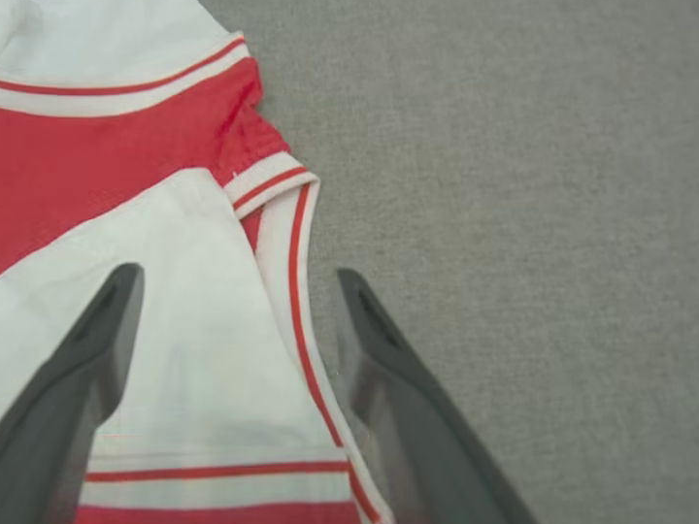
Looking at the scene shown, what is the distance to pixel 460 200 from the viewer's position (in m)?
0.209

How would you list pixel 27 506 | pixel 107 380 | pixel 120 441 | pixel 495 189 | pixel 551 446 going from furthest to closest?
1. pixel 495 189
2. pixel 551 446
3. pixel 120 441
4. pixel 107 380
5. pixel 27 506

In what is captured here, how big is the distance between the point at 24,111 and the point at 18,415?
20.1 centimetres

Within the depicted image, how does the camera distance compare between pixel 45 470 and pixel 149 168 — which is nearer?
pixel 45 470

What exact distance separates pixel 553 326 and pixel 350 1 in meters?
0.185

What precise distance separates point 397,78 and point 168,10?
130 mm

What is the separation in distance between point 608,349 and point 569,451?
0.040 metres

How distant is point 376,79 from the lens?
0.229 m

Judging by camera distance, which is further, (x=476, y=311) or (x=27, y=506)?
(x=476, y=311)

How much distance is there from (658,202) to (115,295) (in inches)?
8.46

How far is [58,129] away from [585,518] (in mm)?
263

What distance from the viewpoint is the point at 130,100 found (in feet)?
0.681

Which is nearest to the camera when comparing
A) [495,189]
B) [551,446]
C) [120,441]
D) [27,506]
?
[27,506]

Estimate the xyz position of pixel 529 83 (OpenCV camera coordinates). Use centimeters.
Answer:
(8.0, -8.1, 23.4)

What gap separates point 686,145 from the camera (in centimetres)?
22.9

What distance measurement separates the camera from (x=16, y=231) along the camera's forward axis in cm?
18.2

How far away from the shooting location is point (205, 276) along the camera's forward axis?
0.580 ft

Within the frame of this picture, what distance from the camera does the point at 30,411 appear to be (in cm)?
6.2

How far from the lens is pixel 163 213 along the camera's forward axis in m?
0.184

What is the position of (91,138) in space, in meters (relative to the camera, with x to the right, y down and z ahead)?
(-0.120, -0.059, 0.201)

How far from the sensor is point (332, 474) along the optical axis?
0.159m

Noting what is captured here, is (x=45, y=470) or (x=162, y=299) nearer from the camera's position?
(x=45, y=470)

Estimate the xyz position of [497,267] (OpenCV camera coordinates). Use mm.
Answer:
(56, 2, 200)
